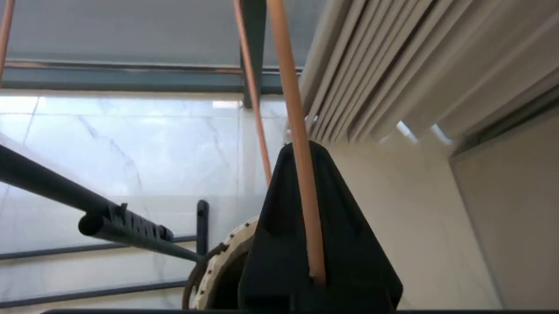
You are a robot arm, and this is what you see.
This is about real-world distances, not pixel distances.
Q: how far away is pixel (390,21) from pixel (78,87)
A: 114.2 cm.
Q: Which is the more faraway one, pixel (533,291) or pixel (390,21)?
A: Pixel (533,291).
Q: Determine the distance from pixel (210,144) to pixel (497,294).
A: 121.9 cm.
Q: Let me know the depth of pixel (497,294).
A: 104.2 cm.
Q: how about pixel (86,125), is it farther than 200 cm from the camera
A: No.
